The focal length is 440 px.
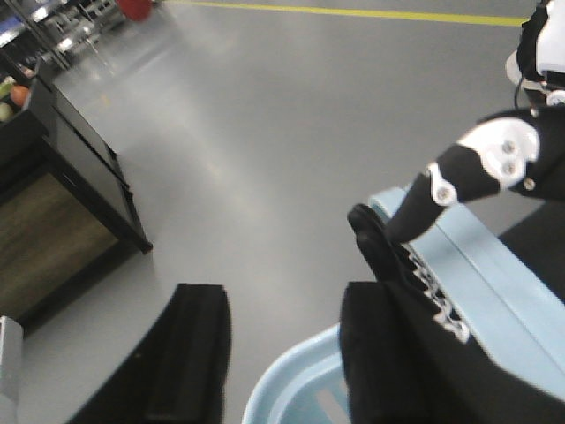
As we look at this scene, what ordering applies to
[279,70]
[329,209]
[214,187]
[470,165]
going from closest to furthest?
[470,165]
[329,209]
[214,187]
[279,70]

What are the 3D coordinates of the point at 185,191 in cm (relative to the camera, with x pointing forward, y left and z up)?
(227.0, 49.0, 3.4)

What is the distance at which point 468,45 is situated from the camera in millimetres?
1993

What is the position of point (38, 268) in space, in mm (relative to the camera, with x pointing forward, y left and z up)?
(1865, 1020, -301)

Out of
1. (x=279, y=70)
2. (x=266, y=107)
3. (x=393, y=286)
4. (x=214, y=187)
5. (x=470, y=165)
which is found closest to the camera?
(x=393, y=286)

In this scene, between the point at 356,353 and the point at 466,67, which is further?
the point at 466,67

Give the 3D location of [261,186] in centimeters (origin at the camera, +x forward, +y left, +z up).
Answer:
(195.9, 8.4, 4.9)

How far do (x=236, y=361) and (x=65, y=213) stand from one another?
0.995 m

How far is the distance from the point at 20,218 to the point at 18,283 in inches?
12.55

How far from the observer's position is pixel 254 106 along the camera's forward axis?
2653 mm

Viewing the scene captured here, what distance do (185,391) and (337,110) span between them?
6.946 ft

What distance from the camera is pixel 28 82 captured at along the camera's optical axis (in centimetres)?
213.1

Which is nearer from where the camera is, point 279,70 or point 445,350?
point 445,350

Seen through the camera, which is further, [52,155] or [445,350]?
[52,155]

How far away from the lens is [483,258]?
30.5cm

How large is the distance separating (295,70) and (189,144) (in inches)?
32.16

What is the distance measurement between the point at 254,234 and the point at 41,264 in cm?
92.2

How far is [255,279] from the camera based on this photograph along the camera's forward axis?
5.042 ft

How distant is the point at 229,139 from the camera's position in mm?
2475

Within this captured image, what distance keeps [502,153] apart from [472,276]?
0.088 meters

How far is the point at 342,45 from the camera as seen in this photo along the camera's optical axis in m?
2.701

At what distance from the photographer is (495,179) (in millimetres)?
266

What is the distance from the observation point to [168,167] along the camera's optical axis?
2589 millimetres
